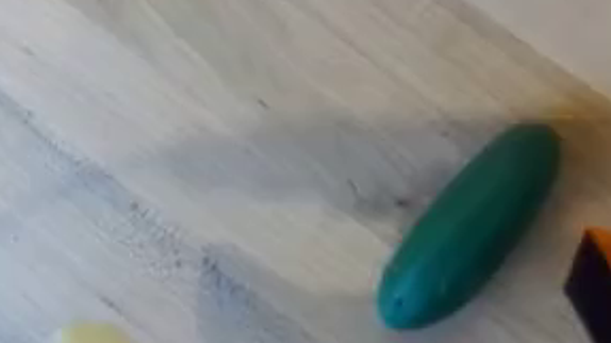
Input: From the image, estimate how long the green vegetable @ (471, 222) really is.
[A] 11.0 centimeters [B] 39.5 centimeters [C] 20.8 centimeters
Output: [A]
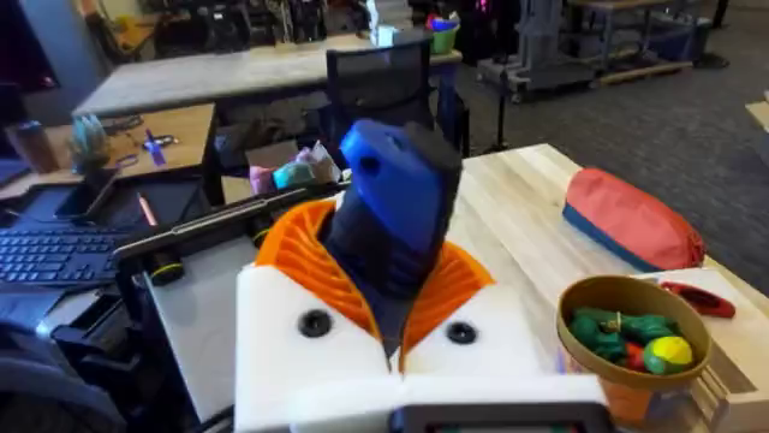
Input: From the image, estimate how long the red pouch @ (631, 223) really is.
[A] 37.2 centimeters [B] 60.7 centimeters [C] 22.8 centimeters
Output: [C]
